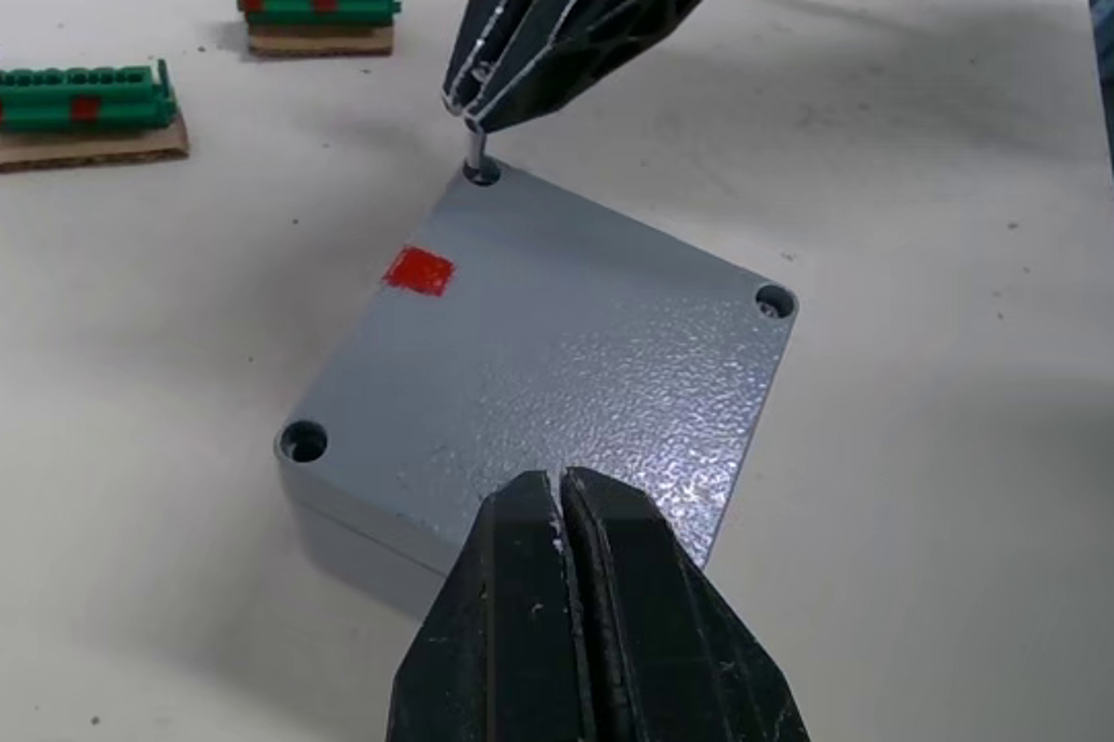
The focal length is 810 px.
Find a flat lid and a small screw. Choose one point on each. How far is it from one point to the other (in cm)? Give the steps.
Flat lid: pixel (562, 350), depth ~ 14.3 cm
Small screw: pixel (475, 144), depth ~ 15.9 cm
Difference in the image plane ~ 4.5 cm
Depth difference = 15.9 - 14.3 = 1.6 cm
Straight-line distance = sqrt(difference in the image plane**2 + depth difference**2) = sqrt(4.5**2 + 1.6**2) = 4.8 cm
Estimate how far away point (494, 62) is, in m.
0.143
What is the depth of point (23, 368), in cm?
19.2
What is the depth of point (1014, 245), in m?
0.245
